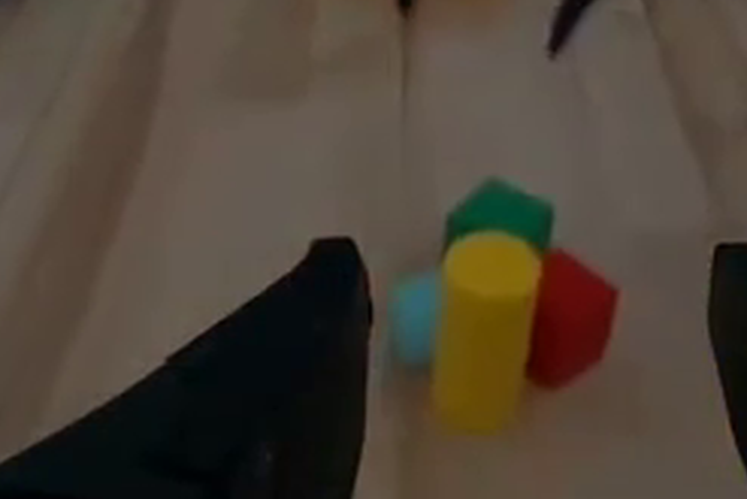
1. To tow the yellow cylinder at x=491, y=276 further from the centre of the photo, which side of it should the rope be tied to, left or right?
Right.
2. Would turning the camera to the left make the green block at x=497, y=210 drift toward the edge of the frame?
Yes.
